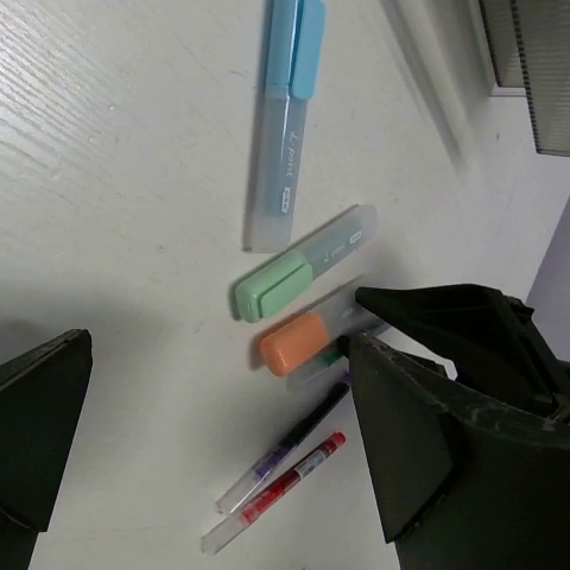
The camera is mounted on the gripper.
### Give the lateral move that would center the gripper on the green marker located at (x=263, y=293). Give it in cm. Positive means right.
1.9

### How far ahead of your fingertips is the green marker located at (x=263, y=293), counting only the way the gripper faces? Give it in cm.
6.6

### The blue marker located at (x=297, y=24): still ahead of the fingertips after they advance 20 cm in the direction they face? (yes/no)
no

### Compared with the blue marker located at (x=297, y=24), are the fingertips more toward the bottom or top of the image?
bottom

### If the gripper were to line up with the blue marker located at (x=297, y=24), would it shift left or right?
right

